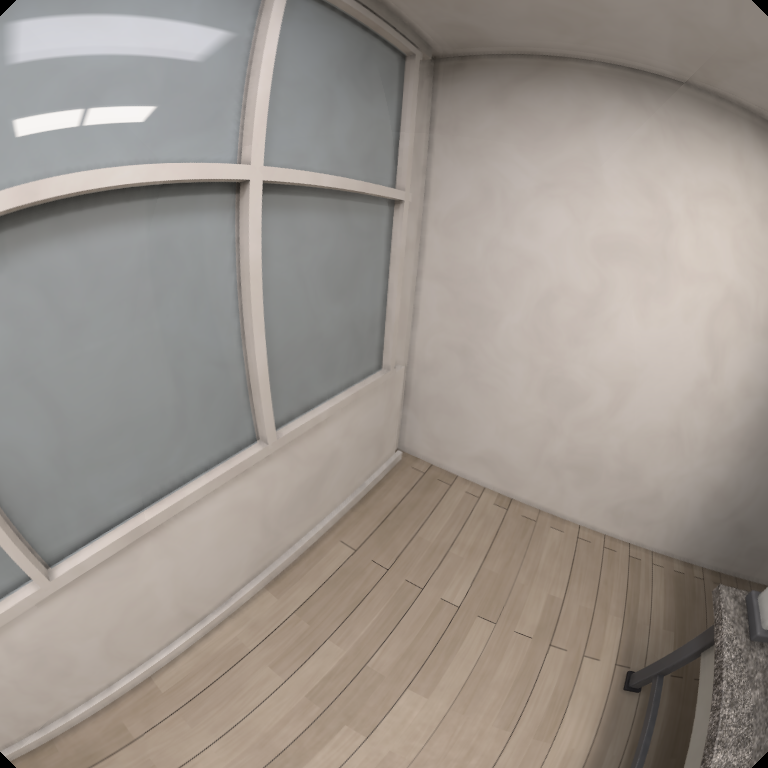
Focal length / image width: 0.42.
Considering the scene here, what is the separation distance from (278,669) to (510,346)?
7.328ft

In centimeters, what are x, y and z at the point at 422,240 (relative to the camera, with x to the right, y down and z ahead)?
(25.0, -93.2, 193.0)

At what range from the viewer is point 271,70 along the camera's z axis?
63.7 cm

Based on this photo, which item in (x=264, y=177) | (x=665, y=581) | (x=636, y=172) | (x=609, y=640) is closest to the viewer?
(x=264, y=177)

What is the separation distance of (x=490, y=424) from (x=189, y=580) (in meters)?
2.033

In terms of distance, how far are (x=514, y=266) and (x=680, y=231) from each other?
1.033 m

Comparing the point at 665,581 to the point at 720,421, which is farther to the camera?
the point at 665,581

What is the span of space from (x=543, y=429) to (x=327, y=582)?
64.92 inches

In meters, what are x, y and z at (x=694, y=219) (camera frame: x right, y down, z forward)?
(1.627, -0.862, 0.946)

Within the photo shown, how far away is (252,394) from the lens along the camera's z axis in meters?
1.199

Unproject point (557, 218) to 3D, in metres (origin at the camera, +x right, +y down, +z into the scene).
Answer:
(0.954, -0.910, 1.421)

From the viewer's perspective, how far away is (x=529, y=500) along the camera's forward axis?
2161 mm

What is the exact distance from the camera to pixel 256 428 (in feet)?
4.258

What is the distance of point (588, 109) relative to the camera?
102.5 centimetres

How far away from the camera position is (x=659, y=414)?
4.664ft

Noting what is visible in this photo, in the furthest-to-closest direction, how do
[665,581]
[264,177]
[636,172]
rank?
1. [665,581]
2. [636,172]
3. [264,177]

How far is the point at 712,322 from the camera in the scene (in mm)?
1069

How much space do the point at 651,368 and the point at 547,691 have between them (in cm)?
185.6

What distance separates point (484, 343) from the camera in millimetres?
1963

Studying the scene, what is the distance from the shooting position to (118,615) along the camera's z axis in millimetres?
729

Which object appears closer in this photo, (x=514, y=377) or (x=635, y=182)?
(x=635, y=182)

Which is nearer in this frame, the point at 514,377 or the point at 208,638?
the point at 208,638

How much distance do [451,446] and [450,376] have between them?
0.577m
